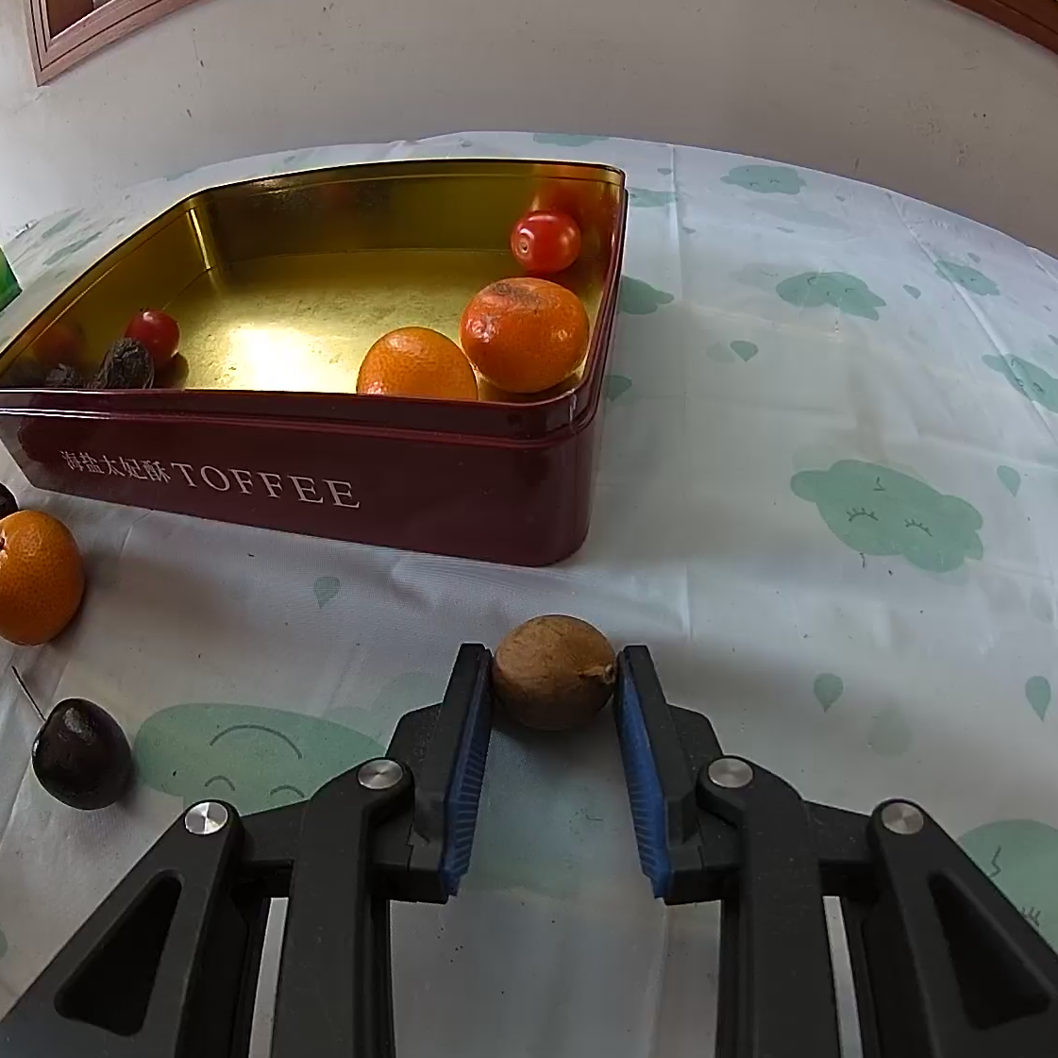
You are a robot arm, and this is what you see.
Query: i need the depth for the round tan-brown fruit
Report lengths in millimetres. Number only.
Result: 111
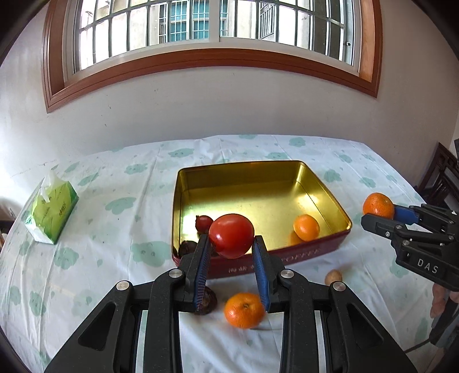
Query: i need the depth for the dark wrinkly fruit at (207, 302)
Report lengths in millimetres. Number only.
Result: 158
